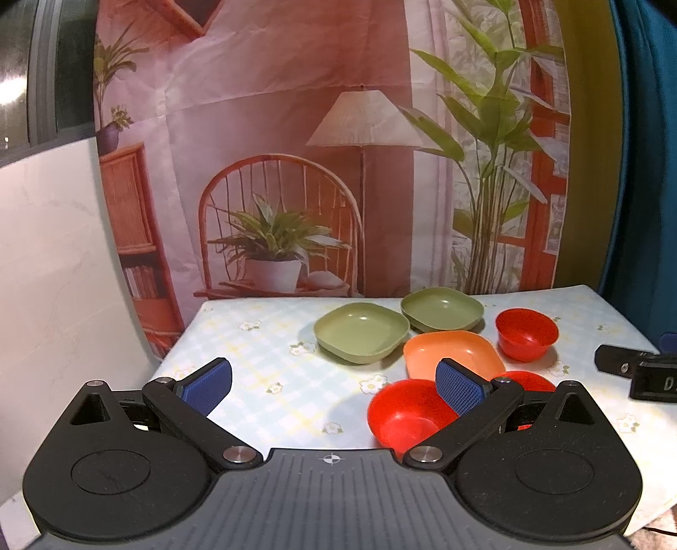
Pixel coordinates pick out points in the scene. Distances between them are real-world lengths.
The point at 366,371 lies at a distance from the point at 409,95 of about 536 mm.
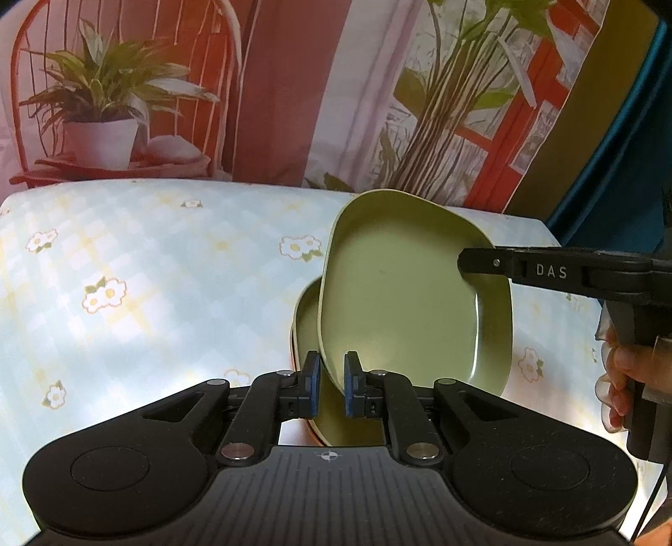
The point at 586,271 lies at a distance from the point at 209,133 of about 452 mm.
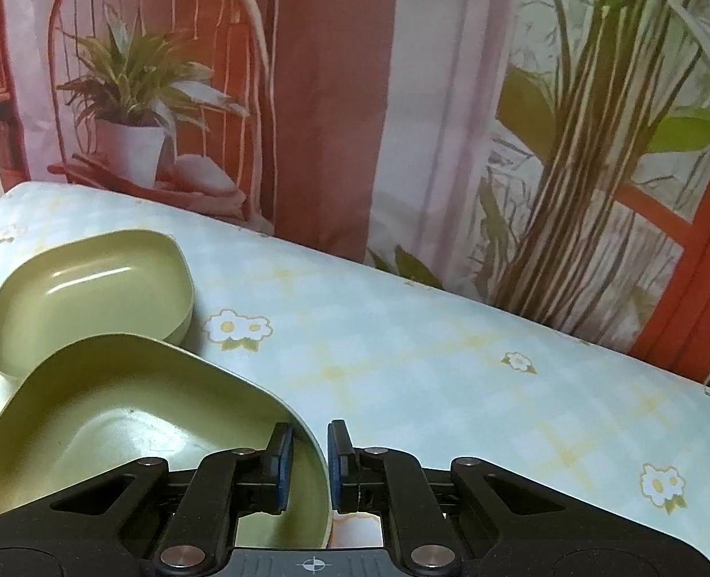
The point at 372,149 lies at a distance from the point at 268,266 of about 142 mm.
